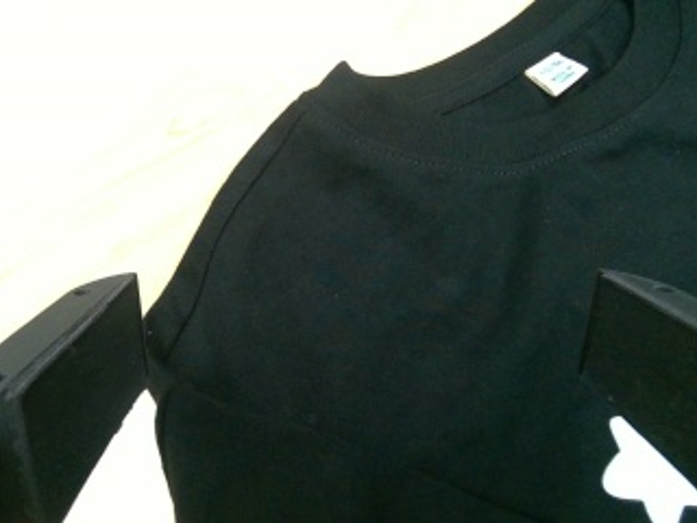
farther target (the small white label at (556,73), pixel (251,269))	small white label at (556,73)
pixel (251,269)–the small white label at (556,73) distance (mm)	127
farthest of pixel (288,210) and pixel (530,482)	pixel (288,210)
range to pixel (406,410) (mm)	130
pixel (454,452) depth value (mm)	126
